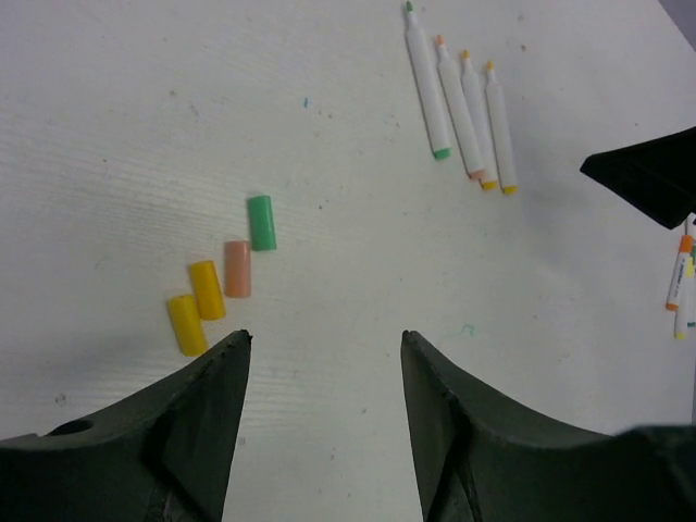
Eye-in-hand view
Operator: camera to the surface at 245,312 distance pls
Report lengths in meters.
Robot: 0.236m
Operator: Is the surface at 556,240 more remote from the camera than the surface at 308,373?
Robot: yes
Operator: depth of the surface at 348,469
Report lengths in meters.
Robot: 0.278m
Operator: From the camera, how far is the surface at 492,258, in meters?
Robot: 0.362m
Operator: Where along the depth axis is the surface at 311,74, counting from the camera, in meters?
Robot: 0.258m
